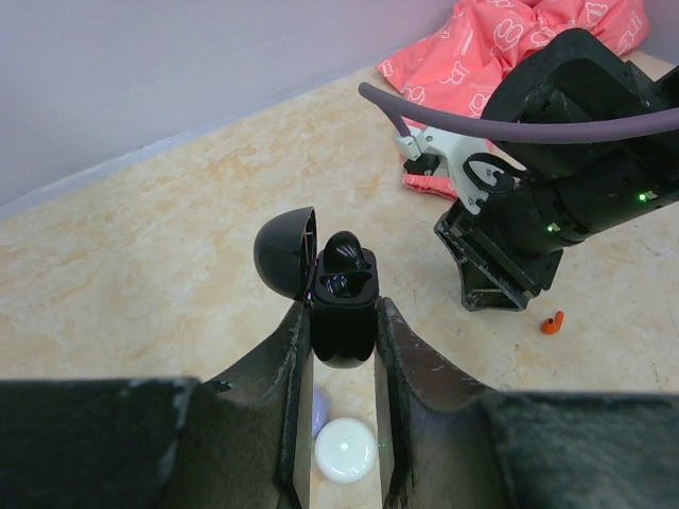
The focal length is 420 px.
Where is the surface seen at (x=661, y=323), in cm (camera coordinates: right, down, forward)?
(29.8, 6.5, 38.6)

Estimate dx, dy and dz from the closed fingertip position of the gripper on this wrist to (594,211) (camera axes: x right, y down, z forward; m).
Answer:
(0.155, -0.046, 0.107)

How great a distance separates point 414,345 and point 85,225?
0.564 meters

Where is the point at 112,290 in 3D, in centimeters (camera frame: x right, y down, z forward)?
(-26.3, 3.9, 46.6)

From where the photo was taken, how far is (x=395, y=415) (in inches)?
3.39

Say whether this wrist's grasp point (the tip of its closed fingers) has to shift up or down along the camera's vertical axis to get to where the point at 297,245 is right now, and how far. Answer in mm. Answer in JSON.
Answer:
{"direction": "up", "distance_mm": 22}

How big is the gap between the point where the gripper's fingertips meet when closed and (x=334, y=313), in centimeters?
2.7

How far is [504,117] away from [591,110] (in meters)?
0.044

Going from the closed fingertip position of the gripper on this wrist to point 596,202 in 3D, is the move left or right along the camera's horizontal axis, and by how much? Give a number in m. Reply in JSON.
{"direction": "right", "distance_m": 0.153}

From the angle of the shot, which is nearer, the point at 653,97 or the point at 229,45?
the point at 653,97

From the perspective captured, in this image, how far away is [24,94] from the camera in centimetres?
50.1

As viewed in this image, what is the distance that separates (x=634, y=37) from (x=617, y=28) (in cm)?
5.6

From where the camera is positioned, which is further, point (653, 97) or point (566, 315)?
point (566, 315)

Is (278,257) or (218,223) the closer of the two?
(278,257)

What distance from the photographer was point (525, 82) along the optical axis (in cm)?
22.7

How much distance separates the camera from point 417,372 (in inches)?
3.33

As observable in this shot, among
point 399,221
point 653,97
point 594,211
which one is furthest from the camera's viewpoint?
point 399,221

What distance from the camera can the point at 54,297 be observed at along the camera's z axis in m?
0.467

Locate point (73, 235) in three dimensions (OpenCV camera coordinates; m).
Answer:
(-0.347, -0.025, 0.525)

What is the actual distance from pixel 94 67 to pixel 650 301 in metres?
0.687

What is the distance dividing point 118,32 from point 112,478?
2.024 ft

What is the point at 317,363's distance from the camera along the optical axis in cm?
39.3

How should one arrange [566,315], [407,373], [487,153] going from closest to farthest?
[407,373], [487,153], [566,315]

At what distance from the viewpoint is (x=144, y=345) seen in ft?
1.377

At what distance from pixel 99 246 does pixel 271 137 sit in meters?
0.276

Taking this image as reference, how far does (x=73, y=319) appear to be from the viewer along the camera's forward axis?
1.464 feet

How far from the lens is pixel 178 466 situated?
0.036 m
